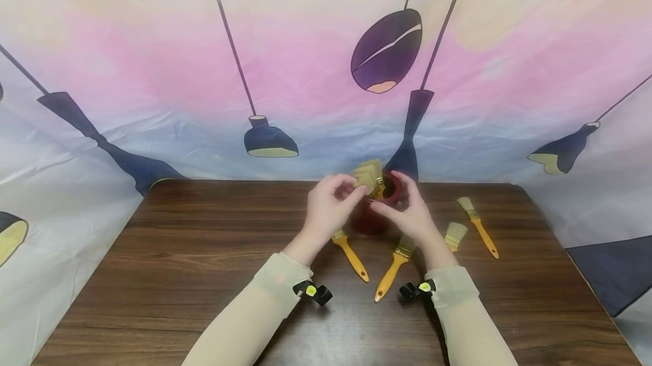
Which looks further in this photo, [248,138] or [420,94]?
[248,138]

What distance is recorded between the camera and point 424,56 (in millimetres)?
392

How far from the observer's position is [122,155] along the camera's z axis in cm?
59.4

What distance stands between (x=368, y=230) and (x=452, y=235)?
0.19 meters

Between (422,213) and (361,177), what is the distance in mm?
135

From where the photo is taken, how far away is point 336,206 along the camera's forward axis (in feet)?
1.41

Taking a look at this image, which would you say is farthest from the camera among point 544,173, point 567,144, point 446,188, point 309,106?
point 446,188

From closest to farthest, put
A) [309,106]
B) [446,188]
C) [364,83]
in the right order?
[364,83]
[309,106]
[446,188]

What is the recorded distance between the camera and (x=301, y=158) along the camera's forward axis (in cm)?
59.6

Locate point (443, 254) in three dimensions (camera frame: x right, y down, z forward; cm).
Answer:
(20.8, 14.0, 44.8)

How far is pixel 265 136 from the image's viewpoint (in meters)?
0.53

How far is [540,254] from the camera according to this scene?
0.55m

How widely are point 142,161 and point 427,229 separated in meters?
0.67

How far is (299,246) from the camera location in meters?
0.41

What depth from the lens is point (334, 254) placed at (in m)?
0.55

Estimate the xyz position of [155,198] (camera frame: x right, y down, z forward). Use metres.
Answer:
(-0.439, 0.043, 0.675)

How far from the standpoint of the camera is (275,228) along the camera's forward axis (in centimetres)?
60.7

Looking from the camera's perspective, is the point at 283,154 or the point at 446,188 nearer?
the point at 283,154

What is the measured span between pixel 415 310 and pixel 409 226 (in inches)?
6.93

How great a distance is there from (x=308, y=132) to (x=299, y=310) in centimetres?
37.8

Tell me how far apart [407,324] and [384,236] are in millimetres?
196

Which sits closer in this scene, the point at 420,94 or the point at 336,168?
the point at 420,94

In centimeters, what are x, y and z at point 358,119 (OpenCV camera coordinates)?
(6.2, -13.4, 49.0)
